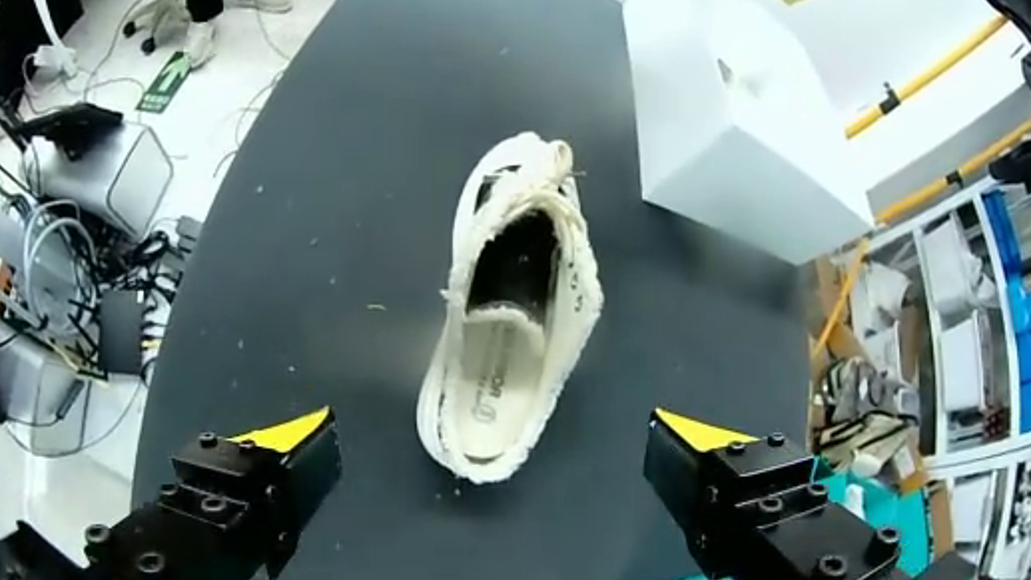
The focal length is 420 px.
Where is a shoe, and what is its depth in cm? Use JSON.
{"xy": [523, 291], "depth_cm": 26.6}
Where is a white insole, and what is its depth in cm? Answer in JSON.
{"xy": [501, 361], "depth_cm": 29.4}
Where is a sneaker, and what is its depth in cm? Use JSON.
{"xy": [200, 38], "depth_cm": 107.8}
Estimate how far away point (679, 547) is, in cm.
30.5
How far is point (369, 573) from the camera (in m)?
0.231
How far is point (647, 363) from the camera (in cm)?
35.7
